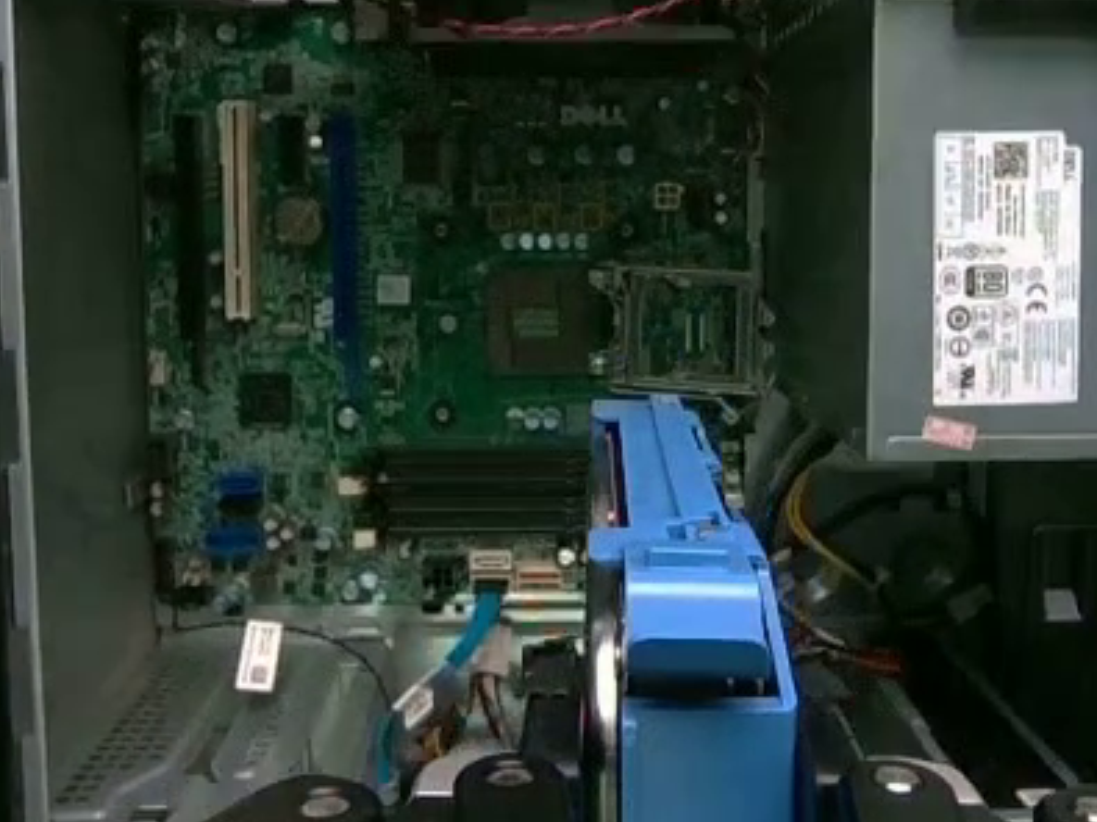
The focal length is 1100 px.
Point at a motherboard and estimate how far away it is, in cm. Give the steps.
Position in the image: (426, 245)
Endpoints: (148, 312), (758, 301)
Size in pixels = sqrt((758 - 148)^2 + (312 - 301)^2) = 610 px
True size: about 24.4 cm
Distance from the camera = focal length * true size / size in pixels = 1100 * 24.4 / 610 = 44.0 cm
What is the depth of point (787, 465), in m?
0.450
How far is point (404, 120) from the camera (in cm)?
43.8
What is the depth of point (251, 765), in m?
0.359
